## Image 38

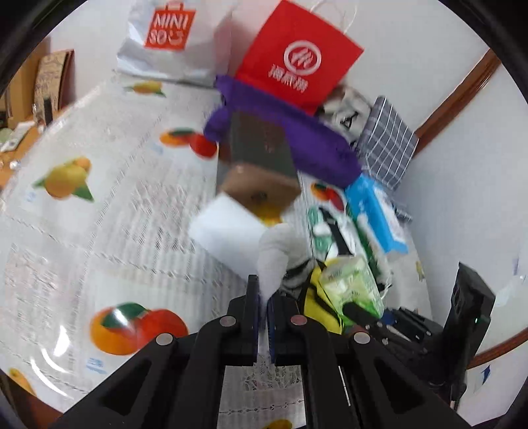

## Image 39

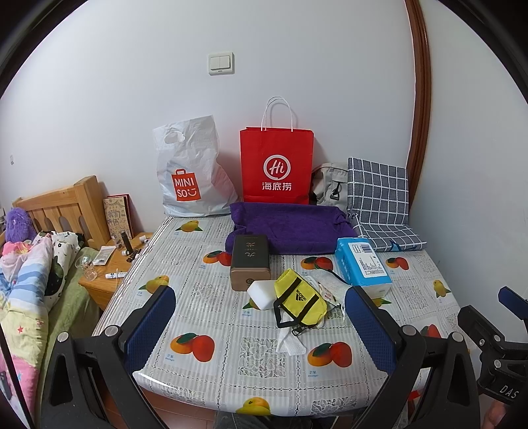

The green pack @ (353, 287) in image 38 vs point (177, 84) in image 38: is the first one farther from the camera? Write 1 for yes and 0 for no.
0
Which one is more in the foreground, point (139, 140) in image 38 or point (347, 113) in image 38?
point (139, 140) in image 38
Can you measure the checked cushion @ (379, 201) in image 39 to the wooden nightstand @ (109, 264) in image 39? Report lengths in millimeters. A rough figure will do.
1078 mm
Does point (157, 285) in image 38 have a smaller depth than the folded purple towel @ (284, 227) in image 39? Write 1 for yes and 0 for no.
1
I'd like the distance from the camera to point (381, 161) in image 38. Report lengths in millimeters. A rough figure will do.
498 mm
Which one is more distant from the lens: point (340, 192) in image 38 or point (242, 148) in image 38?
point (340, 192) in image 38
